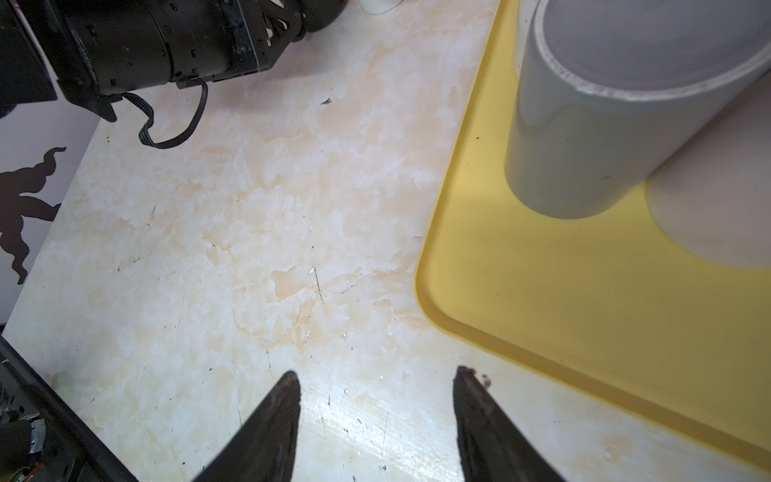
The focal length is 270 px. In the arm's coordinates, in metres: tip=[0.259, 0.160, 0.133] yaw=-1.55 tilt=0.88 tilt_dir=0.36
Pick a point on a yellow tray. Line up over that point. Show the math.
Yellow tray: pixel (584, 333)
Where the gripper would land: (434, 355)
Error right in the image: about 0.095 m
Error up in the image: about 0.013 m
Image right, in the arm's axes = (cos(yaw), sin(yaw)) = (cos(-1.55), sin(-1.55)) = (0.021, -1.000)
Image up, in the arm's axes = (-sin(yaw), cos(yaw)) = (1.000, 0.021)
Move = error right * image right + error up * image up = 0.095 * (0.021, -1.000) + 0.013 * (1.000, 0.021) = (0.015, -0.095) m
New position = tip + move = (0.259, 0.160) + (0.015, -0.095) = (0.274, 0.065) m
Length of the move = sqrt(0.015^2 + (-0.095)^2) = 0.096 m
Lined up already (within 0.02 m)? 0.096 >= 0.02, so no
